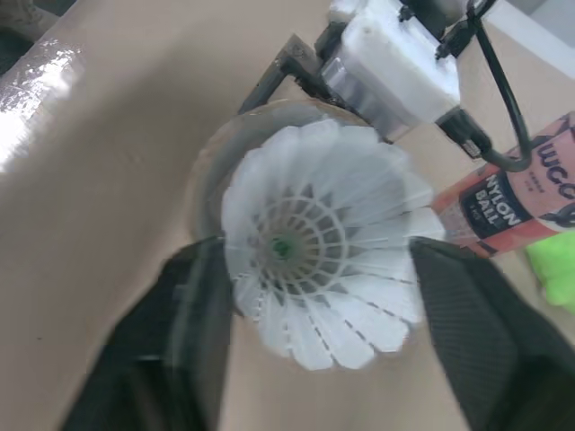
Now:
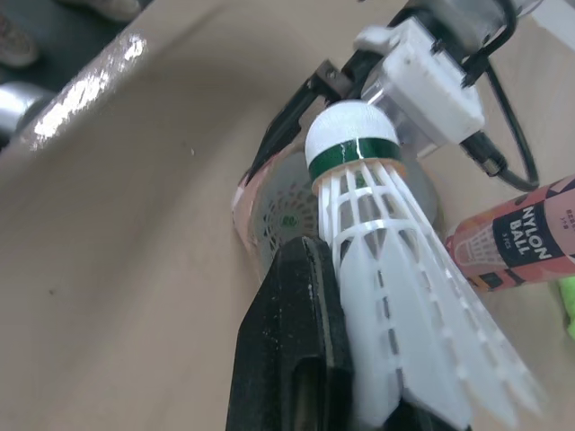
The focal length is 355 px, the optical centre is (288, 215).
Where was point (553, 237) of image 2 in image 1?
[520, 201]
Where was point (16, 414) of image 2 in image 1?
out of view
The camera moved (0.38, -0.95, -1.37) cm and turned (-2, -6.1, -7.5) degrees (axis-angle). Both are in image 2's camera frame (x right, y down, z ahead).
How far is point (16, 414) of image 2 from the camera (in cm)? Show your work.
Match in image 1: out of view, so can't triangulate
Depth by eye: about 17.3 cm
